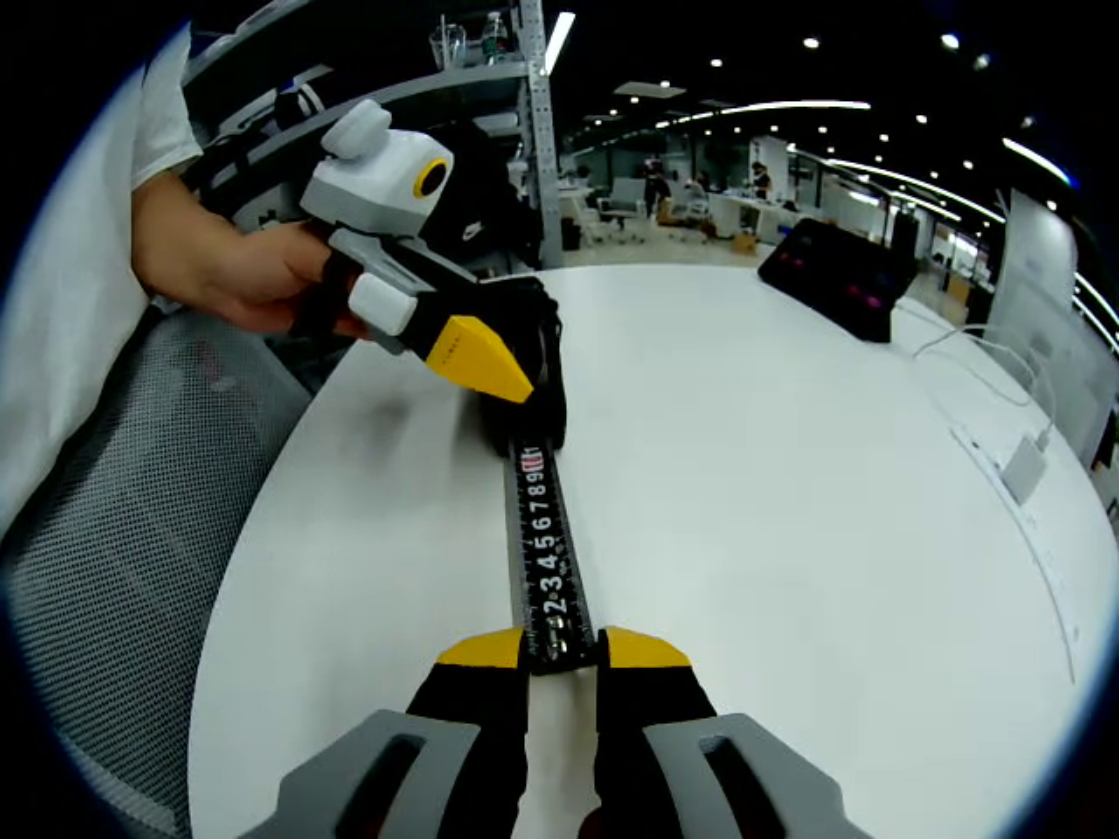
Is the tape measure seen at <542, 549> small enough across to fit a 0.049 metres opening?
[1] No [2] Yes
[2] Yes
